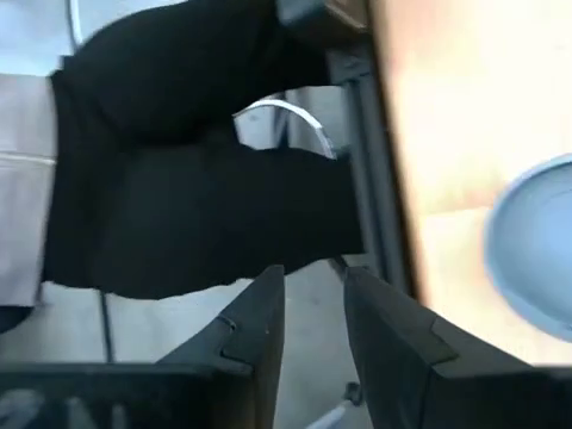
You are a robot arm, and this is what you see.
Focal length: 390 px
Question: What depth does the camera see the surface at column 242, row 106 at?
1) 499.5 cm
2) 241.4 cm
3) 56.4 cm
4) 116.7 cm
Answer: 3

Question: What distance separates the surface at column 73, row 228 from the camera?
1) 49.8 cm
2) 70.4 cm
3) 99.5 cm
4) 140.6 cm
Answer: 1

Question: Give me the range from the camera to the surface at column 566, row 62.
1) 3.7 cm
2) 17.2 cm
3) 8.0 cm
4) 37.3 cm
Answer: 2

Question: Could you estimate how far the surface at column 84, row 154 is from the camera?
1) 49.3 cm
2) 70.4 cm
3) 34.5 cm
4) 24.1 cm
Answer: 1

